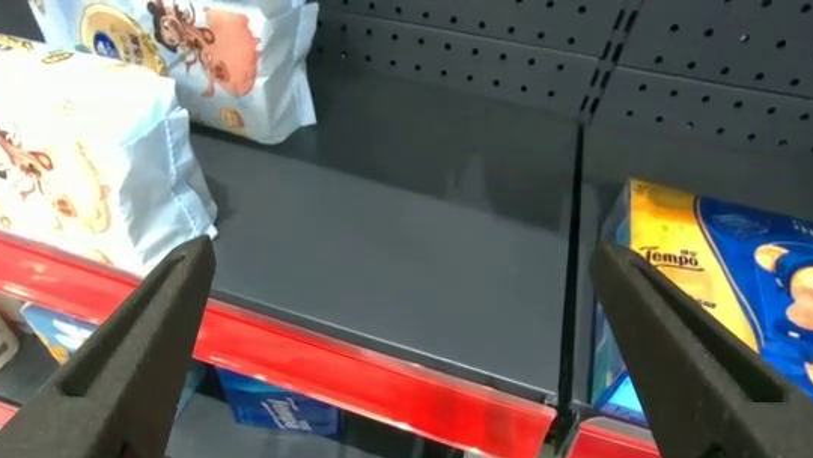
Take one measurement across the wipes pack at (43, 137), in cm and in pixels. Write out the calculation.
Actual span ~ 10.8 cm
Edge pixels: (19, 233), (65, 51)
Span in pixels = sqrt((65 - 19)**2 + (233 - 51)**2) = 188 px
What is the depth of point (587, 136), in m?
0.434
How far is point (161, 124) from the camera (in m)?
0.246
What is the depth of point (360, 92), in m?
0.460
